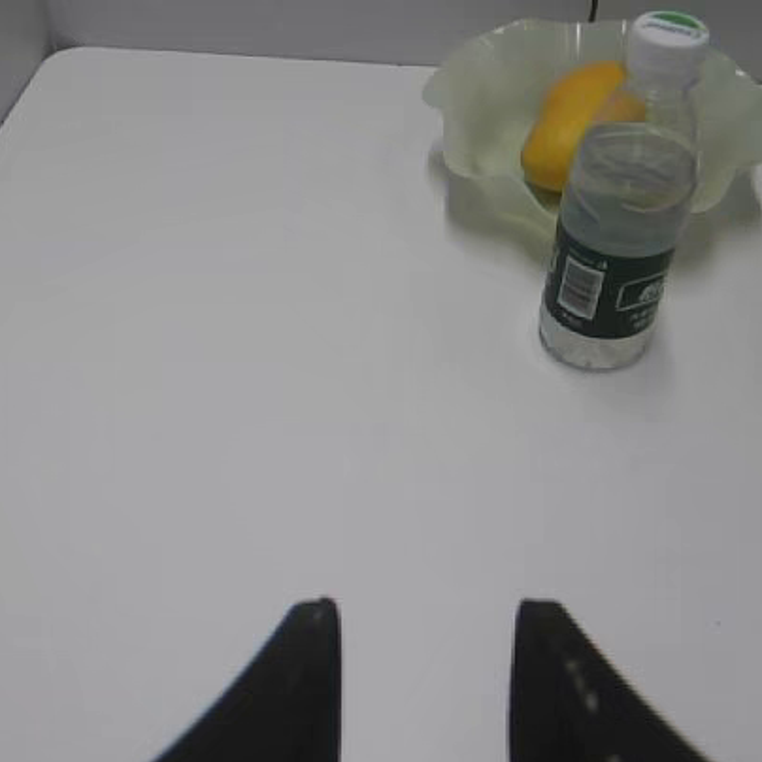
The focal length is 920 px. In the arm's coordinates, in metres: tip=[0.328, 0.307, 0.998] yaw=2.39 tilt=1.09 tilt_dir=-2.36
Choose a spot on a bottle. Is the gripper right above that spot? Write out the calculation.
Bottle: pixel (623, 212)
Going straight down, the gripper lands: below the picture
Error right in the picture ≈ 0.102 m
Error up in the picture ≈ 0.291 m
Picture right, in the arm's axes = (cos(yaw), sin(yaw)) = (cos(2.39), sin(2.39)) = (-0.731, 0.683)
Picture up, in the arm's axes = (-sin(yaw), cos(yaw)) = (-0.683, -0.731)
Move = error right × picture right + error up × picture up = 0.102 × (-0.731, 0.683) + 0.291 × (-0.683, -0.731) = (-0.273, -0.143) m
New position = tip + move = (0.328, 0.307) + (-0.273, -0.143) = (0.055, 0.164) m
Length of the move = √((-0.273)² + (-0.143)²) = 0.308 m
Lined up (within 0.02 m)? 0.308 ≥ 0.02, so no
